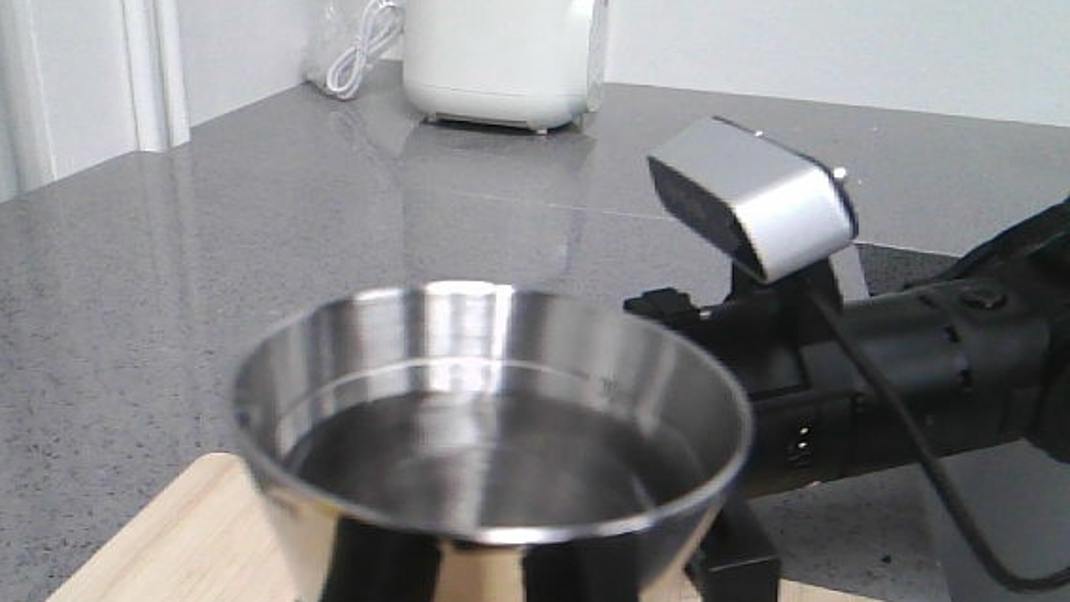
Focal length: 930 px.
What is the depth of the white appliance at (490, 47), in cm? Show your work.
Physical size: about 20.9 cm
Edges: (404, 47), (604, 47)
Apparent size = 604 - 404 = 200 px
Depth = focal length * physical size / apparent size = 930 * 20.9 / 200 = 97.2 cm
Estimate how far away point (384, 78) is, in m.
1.204
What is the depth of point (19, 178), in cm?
73.2
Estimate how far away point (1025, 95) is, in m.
1.159
